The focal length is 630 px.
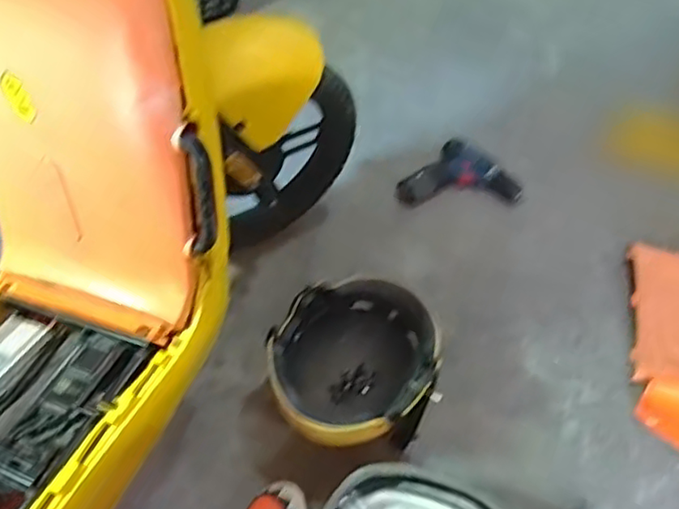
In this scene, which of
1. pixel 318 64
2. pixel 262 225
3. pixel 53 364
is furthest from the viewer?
pixel 262 225

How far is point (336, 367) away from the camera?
0.94m

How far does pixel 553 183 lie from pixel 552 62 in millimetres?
430

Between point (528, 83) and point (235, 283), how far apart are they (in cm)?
84.4

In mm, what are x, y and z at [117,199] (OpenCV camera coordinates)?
(-229, -57, 655)

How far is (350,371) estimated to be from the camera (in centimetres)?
93.5

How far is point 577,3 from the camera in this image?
158.5cm

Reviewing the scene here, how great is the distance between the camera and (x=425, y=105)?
1.36m

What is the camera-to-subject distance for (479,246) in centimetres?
114.2

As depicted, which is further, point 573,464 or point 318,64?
point 573,464

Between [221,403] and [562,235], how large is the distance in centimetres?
66.6

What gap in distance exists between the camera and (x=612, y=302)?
1.06 metres

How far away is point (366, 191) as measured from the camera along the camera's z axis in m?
1.19

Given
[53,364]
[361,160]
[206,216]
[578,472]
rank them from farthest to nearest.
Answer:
[361,160] → [578,472] → [53,364] → [206,216]

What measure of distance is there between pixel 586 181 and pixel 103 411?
92.6 cm

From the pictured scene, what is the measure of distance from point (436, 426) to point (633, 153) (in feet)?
2.02

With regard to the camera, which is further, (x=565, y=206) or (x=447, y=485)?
(x=565, y=206)

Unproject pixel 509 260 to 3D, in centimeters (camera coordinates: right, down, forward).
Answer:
(30.2, 1.1, 112.5)

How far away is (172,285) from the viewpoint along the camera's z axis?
0.71 m

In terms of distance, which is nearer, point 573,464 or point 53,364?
point 53,364

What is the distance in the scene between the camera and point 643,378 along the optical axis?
96.1 cm

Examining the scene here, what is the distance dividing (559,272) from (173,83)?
764mm

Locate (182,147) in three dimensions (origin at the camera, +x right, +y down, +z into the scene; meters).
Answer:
(-0.155, -0.106, 0.628)
